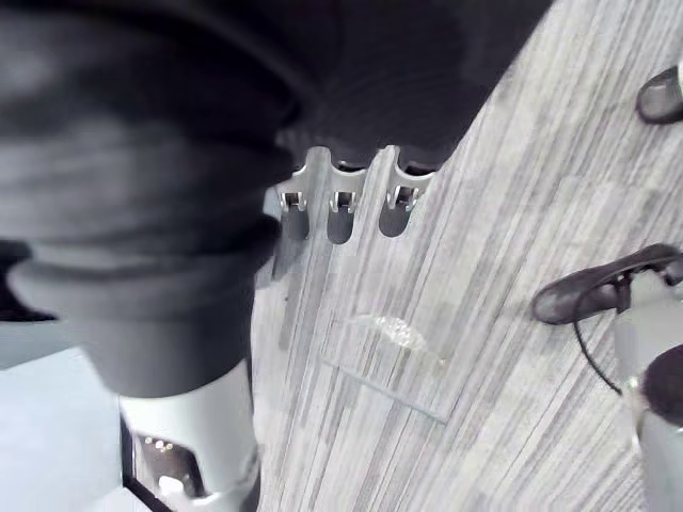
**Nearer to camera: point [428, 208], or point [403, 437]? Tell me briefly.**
Point [428, 208] sits closer.

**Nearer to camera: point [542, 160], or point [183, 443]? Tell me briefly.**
Point [183, 443] sits closer.

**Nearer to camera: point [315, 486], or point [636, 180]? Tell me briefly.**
Point [636, 180] sits closer.

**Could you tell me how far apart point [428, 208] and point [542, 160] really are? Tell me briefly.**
Estimated: 19 centimetres.

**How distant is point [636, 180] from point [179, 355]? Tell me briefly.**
63 centimetres or so.

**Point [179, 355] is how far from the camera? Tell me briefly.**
6 centimetres, roughly.

